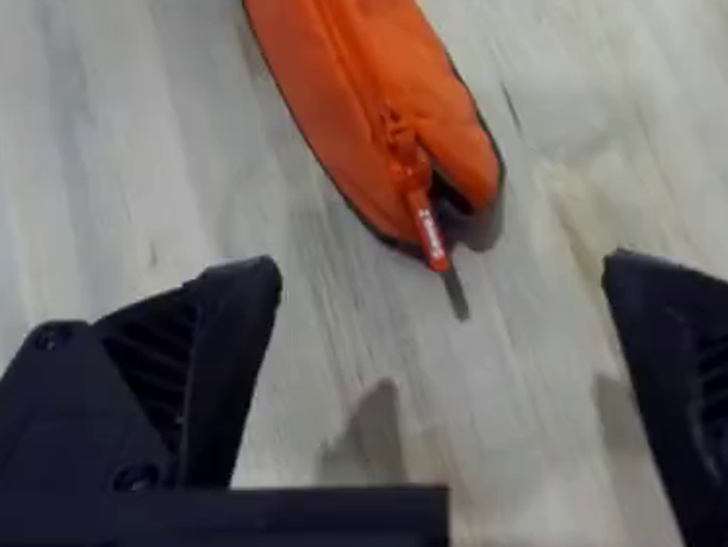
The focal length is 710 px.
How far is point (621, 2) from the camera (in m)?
0.416
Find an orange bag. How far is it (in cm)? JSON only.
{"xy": [375, 92], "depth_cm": 30.7}
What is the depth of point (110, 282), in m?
0.379
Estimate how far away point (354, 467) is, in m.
0.344
